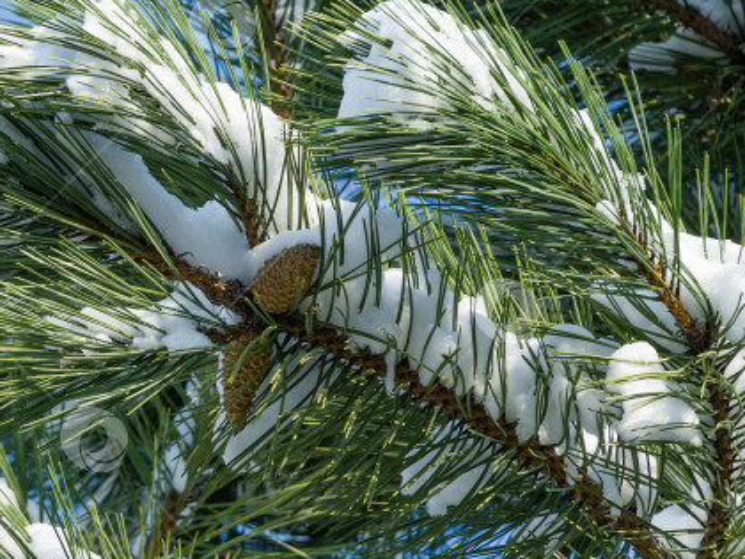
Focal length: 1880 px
the pine cone @ column 243, row 375 observed depth: 108.3 centimetres.
the surface at column 282, row 362 observed depth: 109.1 centimetres.
the surface at column 258, row 346 observed depth: 106.7 centimetres.
the surface at column 348, row 366 observed depth: 110.7 centimetres.
the surface at column 494, row 469 observed depth: 111.7 centimetres.
measured distance the pine cone @ column 243, row 375 to the surface at column 282, row 362: 2.5 centimetres.
